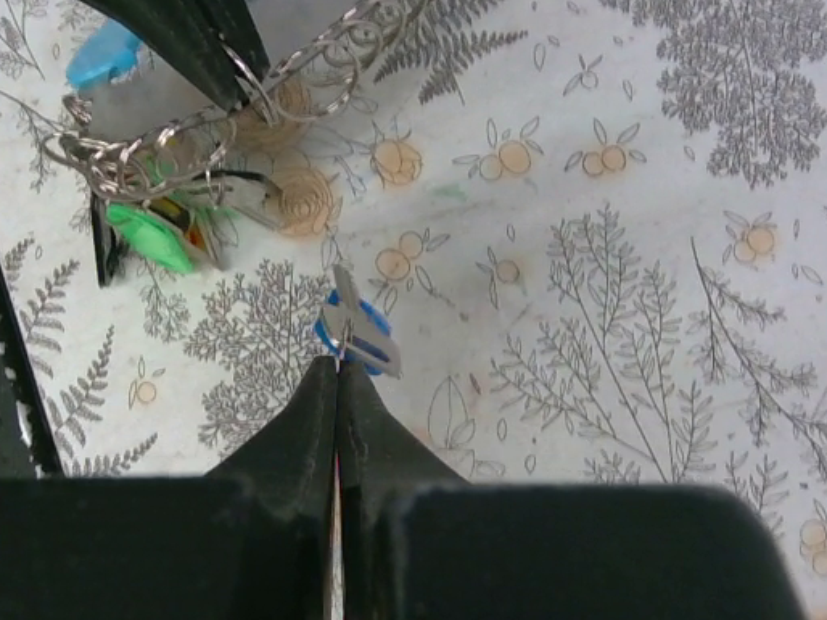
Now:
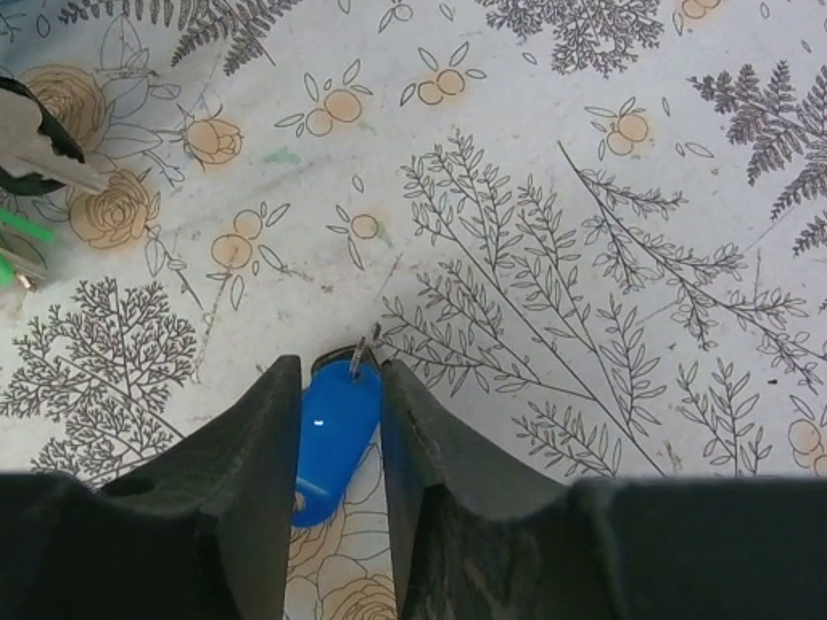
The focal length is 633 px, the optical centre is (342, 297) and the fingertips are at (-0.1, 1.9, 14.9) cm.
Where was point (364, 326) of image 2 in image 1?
[486, 355]
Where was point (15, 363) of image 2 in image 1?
[201, 314]
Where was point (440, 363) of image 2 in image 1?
[539, 400]
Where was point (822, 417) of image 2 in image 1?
out of view
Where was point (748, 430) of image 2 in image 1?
[770, 517]
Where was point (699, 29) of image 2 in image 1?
out of view
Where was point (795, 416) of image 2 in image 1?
[812, 516]
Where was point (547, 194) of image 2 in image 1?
[668, 281]
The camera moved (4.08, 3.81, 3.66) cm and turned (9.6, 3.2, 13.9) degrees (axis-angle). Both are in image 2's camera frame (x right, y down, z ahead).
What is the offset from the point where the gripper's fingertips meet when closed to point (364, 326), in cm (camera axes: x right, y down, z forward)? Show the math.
In image 1: (486, 355)
Lens distortion: small
Corrected for the turn = (486, 355) rotated by (-9.6, -3.2, -13.9) degrees = (475, 429)
Disparity in x = 475 - 364 = 111 px
Pixels from centre = 475 - 342 = 133 px
Depth = (focal length * move right - pixels from centre * move ahead) / disparity = (633 * 4.08 - 133 * 3.66) / 111 = (2582.64 - 486.78) / 111 = 2095.86 / 111 = 18.9 cm
Right of the camera = (x - centre x) * depth / focal length = (364 - 342) * 18.9 / 633 = 0.7 cm
Down from the camera = (y - centre y) * depth / focal length = (326 - 297) * 18.9 / 633 = 0.9 cm
Offset = (right, down, depth) - fingertips = (0.7, 0.9, 18.9) - (-0.1, 1.9, 14.9) = (0.8, -1.0, 4.0) cm
Between the fingers? no
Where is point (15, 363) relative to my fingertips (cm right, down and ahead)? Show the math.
In image 1: (201, 314)
Lens distortion: small
Corrected for the turn = (201, 314) rotated by (-9.6, -3.2, -13.9) degrees = (182, 461)
Disparity in x = 182 - 15 = 167 px
Pixels from centre = 182 - 342 = -160 px
Depth = (focal length * move right - pixels from centre * move ahead) / disparity = (633 * 4.08 - (-160) * 3.66) / 167 = (2582.64 - (-585.6)) / 167 = 3168.24 / 167 = 19.0 cm
Right of the camera = (x - centre x) * depth / focal length = (15 - 342) * 19.0 / 633 = -9.8 cm
Down from the camera = (y - centre y) * depth / focal length = (363 - 297) * 19.0 / 633 = 2.0 cm
Offset = (right, down, depth) - fingertips = (-9.8, 2.0, 19.0) - (-0.1, 1.9, 14.9) = (-9.7, 0.1, 4.1) cm
Between the fingers? no
